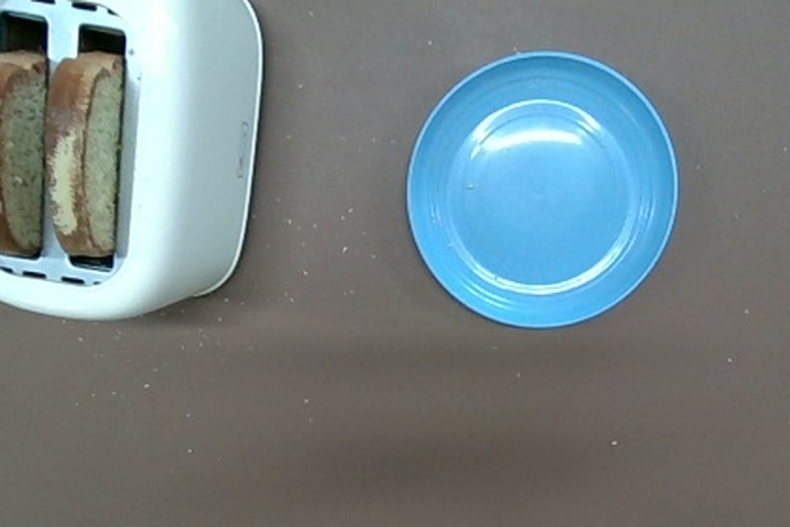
Q1. Select the object that is smaller in real life: the blue plate seen at (545, 162) or the bread slice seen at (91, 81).
Options: the bread slice | the blue plate
A1. the bread slice

Q2. Left or right: which way does the bread slice travel to reach the blue plate seen at (545, 162) in this shot?
Options: right | left
A2. right

Q3. The bread slice is the target. Does the blue plate seen at (545, 162) need to go farther from the camera or closer to it to reach it? Answer with one word.
Options: farther | closer
A3. closer

